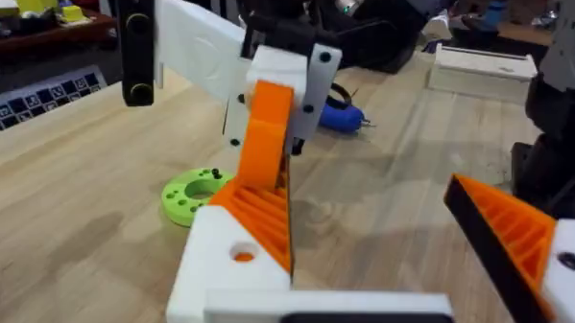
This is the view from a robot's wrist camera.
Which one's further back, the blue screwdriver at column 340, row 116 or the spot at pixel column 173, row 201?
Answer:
blue screwdriver at column 340, row 116
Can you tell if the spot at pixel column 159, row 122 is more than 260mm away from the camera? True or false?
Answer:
True
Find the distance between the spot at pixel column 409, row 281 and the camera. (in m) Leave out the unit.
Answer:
0.337
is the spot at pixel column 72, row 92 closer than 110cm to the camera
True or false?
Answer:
False
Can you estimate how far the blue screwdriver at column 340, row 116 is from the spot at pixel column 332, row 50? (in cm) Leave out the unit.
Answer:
31.4
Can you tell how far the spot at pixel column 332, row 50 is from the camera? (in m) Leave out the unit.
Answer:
0.225
